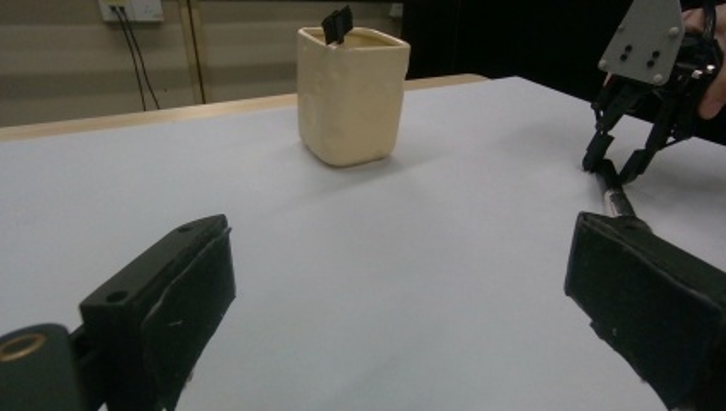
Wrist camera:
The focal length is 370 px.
Distance, the cup at x=351, y=95 to the brush at x=612, y=201?
Answer: I'd say 25.0 cm.
Find the distance between the brush at x=612, y=201 and the camera.
Answer: It's 33.0 cm away.
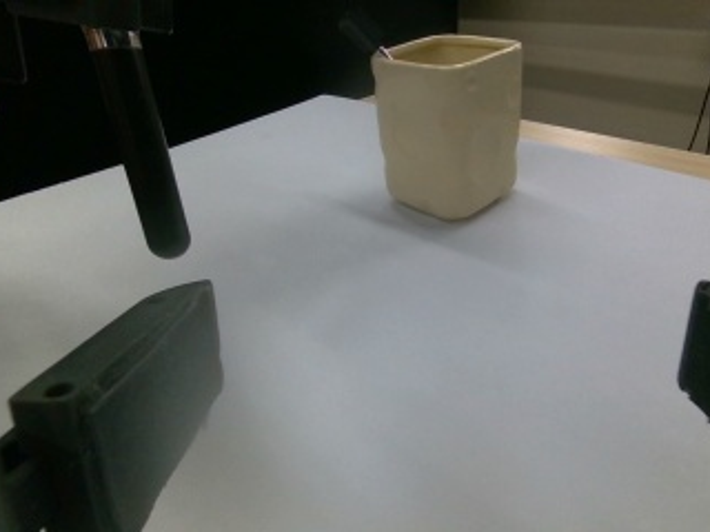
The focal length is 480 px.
Distance, the cup at x=453, y=123 to the brush handle at x=147, y=156?
Answer: I'd say 18.2 cm.
Find the distance between the brush handle at x=147, y=156 and the camera.
Answer: It's 17.2 cm away.
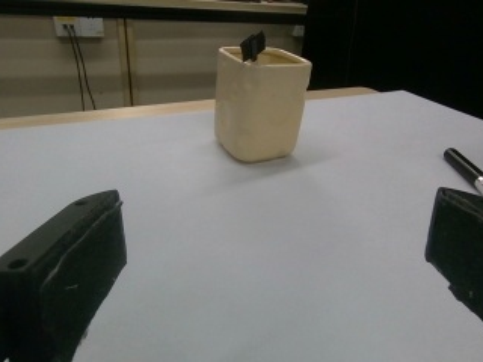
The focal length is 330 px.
Find the distance between the cream square cup at x=261, y=103 and the camera.
Answer: It's 32.3 cm away.
